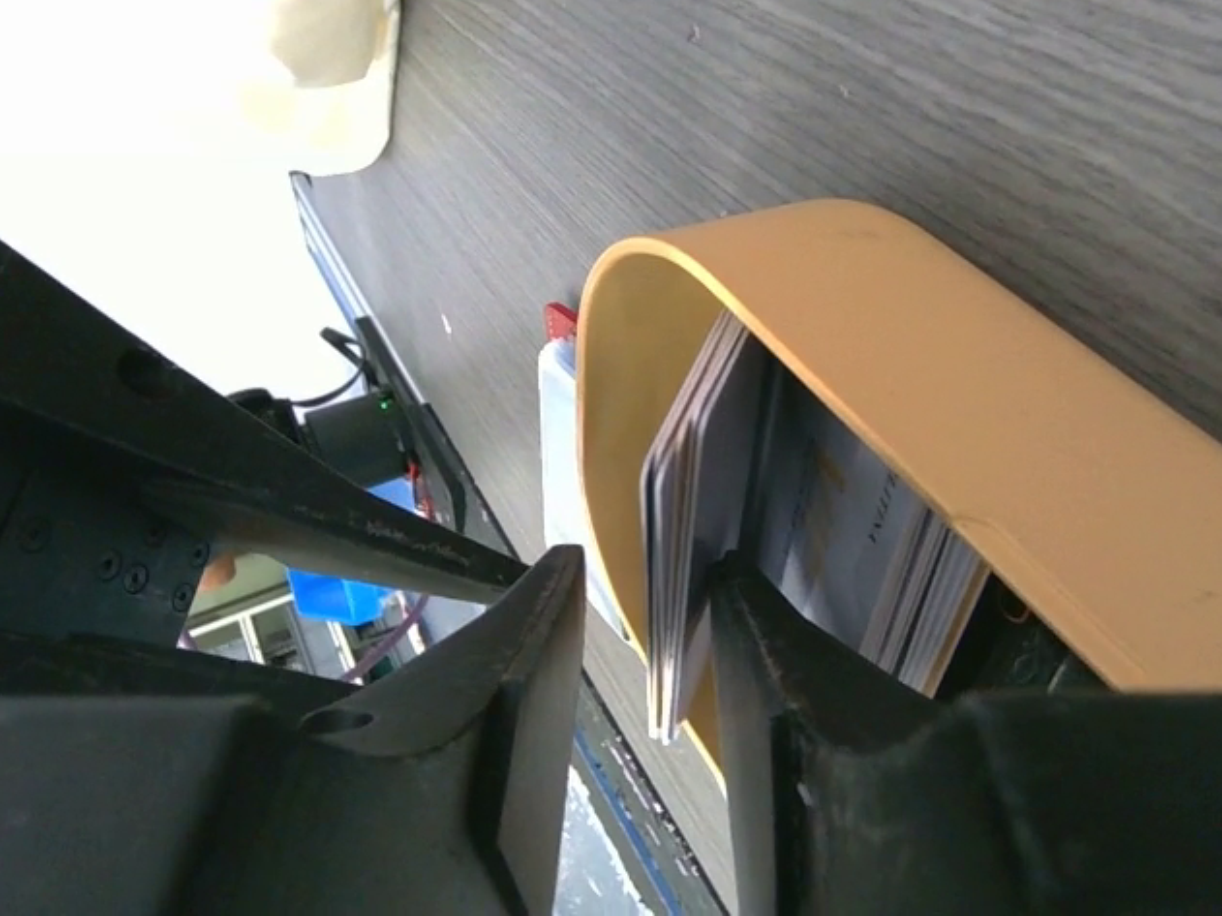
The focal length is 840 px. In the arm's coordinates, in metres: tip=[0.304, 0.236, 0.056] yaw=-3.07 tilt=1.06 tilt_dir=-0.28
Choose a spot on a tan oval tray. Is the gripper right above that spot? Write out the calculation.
Tan oval tray: pixel (1209, 591)
Where the gripper would land: (846, 486)
Offset right in the picture ≈ 0.077 m
Offset up in the picture ≈ 0.045 m, after correcting for the viewing angle (in raw pixels, the point is below the landing spot)
Picture right, in the arm's axes = (cos(yaw), sin(yaw)) = (cos(-3.07), sin(-3.07)) = (-0.997, -0.072)
Picture up, in the arm's axes = (-sin(yaw), cos(yaw)) = (0.072, -0.997)
Move = offset right × picture right + offset up × picture up = 0.077 × (-0.997, -0.072) + 0.045 × (0.072, -0.997) = (-0.074, -0.050) m
New position = tip + move = (0.304, 0.236) + (-0.074, -0.050) = (0.230, 0.186) m
Length of the move = √((-0.074)² + (-0.050)²) = 0.089 m
Lined up (within 0.02 m)? 0.089 ≥ 0.02, so no
